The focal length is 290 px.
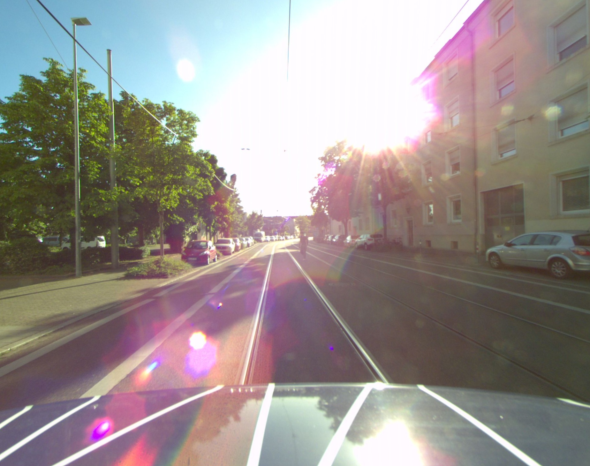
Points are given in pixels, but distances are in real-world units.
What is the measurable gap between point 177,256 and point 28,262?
11.7m

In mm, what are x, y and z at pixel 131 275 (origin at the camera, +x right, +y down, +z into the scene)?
(-6494, 1694, 10940)

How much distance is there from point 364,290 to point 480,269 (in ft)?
23.7

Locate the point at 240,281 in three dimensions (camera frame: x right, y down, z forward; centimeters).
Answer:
(-209, 182, 1072)

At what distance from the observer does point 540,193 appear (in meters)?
14.1

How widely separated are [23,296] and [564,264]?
52.0ft

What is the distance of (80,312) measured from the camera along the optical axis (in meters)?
6.60

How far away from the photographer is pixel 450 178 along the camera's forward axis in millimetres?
20725

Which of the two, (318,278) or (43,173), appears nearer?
(318,278)

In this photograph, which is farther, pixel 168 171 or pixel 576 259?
pixel 168 171

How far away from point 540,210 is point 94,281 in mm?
19160

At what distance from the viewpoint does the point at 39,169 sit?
35.4 ft

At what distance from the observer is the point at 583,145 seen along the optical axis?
12.2m

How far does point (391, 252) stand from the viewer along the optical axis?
79.5 feet

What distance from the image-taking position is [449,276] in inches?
438

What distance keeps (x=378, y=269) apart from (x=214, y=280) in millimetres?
7301

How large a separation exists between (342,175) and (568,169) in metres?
23.5

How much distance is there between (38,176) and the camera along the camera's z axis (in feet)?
37.4

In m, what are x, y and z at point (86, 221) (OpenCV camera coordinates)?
(-9.19, -0.50, 12.07)

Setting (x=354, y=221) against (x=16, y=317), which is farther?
(x=354, y=221)

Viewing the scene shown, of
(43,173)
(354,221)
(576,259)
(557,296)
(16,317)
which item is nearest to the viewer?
(16,317)

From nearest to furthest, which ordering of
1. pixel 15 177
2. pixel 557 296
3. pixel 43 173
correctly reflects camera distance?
1. pixel 557 296
2. pixel 15 177
3. pixel 43 173

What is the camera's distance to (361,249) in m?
31.0
